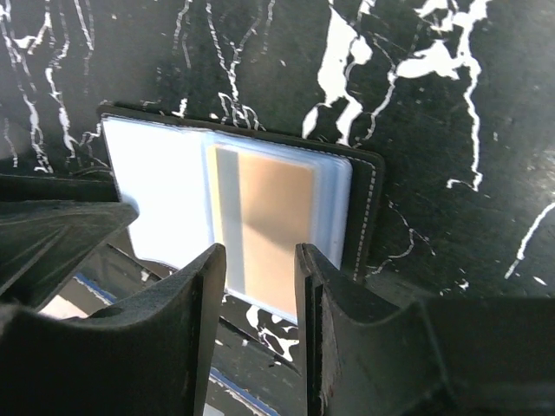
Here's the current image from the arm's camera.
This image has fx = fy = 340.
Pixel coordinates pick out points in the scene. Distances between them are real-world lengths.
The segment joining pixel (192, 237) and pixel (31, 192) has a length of 8.8 cm.
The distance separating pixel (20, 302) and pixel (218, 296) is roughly 11.8 cm.
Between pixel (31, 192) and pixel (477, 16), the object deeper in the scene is pixel (31, 192).
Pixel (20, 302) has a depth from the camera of 17.4 cm.
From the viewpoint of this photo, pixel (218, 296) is 13.4 cm away.
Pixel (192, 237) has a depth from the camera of 19.7 cm.
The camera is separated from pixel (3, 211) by 15.2 cm.
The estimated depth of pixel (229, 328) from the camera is 24.2 cm.
